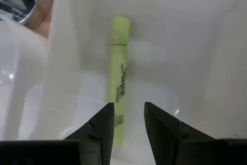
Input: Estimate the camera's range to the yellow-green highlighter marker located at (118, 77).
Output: 13.4 cm or so.
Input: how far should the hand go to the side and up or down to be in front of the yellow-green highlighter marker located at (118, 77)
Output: Shift 0.9 cm to the left and 1.3 cm up.
